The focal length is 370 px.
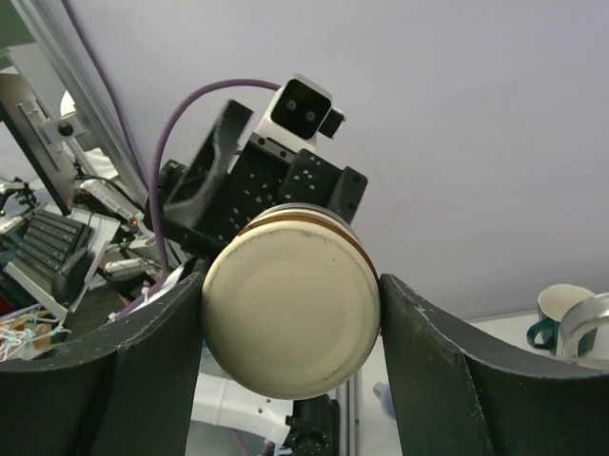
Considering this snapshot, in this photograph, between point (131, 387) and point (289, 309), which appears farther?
point (289, 309)

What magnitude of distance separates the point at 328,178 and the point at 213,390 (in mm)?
379

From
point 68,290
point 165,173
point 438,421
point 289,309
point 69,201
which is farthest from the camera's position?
point 68,290

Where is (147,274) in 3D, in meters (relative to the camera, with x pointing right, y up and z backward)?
(-0.563, -0.154, -1.338)

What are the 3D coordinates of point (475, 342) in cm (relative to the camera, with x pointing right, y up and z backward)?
(3.7, -2.4, -8.1)

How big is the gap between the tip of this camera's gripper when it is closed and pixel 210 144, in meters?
0.154

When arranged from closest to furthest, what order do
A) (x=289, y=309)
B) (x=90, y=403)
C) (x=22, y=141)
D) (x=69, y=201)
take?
(x=90, y=403) → (x=289, y=309) → (x=22, y=141) → (x=69, y=201)

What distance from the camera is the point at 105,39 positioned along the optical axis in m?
0.577

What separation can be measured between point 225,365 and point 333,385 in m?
0.038

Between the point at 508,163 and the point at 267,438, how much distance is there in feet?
1.904

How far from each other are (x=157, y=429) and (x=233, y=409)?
1.573ft

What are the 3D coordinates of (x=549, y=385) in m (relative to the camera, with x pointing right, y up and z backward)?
(0.031, -0.019, -0.046)

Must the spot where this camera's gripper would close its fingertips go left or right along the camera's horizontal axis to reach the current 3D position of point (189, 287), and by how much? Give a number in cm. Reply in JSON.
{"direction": "left", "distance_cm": 3.4}

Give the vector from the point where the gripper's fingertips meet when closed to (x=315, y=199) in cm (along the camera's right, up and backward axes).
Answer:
(1.2, 4.5, -14.1)

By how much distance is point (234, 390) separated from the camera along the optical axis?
53.0 centimetres

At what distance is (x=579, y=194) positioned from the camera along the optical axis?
2.088 feet

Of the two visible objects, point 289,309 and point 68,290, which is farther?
point 68,290

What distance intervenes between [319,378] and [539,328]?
59.4 cm

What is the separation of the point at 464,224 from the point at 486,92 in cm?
23.8

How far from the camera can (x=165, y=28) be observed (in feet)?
1.831

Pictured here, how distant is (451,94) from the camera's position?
570mm

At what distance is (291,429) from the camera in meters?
0.523

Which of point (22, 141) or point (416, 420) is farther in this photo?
point (22, 141)

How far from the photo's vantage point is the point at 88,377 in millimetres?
62

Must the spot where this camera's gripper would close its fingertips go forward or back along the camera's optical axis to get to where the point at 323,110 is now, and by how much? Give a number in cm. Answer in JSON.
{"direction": "forward", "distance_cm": 15.9}

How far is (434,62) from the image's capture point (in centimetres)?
54.7

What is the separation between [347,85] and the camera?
578 mm
